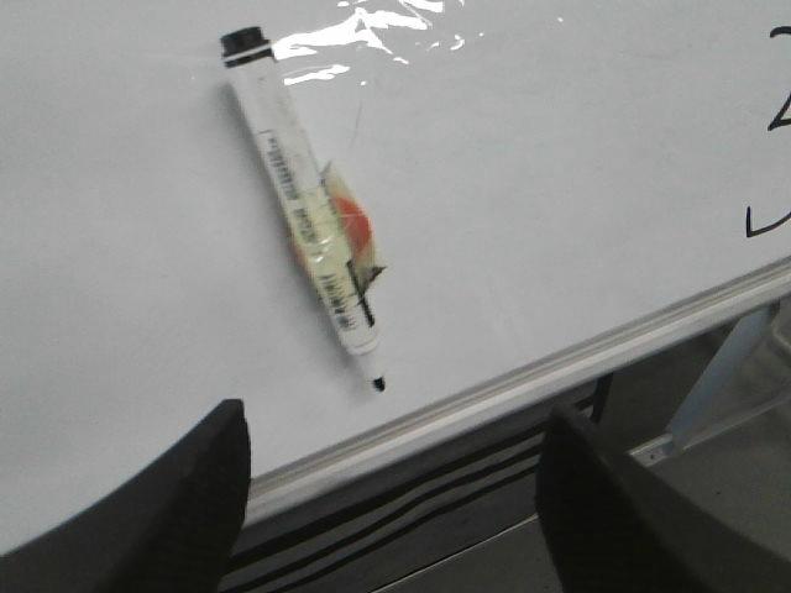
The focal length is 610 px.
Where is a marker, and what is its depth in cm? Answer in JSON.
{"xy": [260, 87], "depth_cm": 18.0}
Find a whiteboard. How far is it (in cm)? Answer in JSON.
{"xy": [556, 161], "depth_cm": 24.4}
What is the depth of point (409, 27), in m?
0.215
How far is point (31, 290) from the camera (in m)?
0.208
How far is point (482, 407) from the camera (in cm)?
27.0
